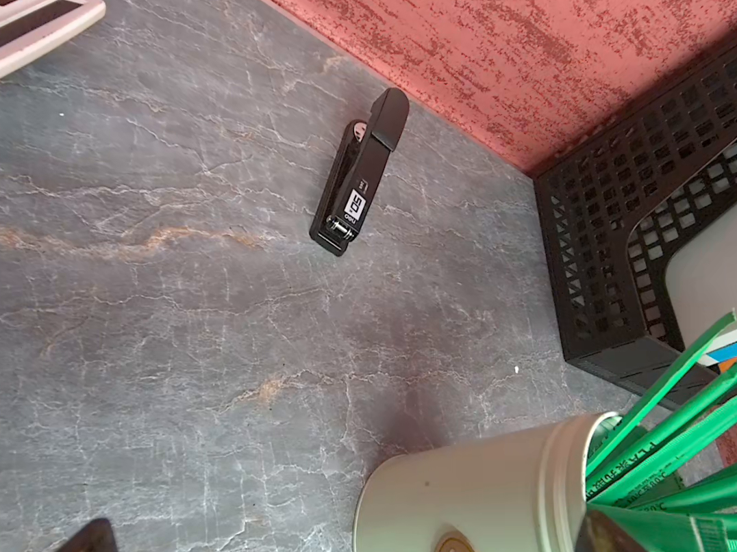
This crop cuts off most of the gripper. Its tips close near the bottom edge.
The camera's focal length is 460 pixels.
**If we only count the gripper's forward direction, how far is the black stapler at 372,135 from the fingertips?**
12.8 inches

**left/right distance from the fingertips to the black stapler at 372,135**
0.9 inches right

